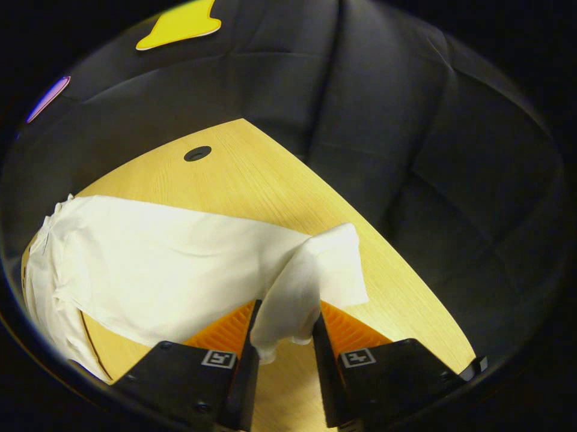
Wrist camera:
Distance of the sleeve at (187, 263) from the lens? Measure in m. I'd say 0.164 m.
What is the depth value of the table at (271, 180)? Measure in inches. 10.1 in.
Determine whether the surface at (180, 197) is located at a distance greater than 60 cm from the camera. No
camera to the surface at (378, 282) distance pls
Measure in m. 0.147 m, roughly.
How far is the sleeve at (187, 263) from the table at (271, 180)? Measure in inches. Straight line: 6.3 in.
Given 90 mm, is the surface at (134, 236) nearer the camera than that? No
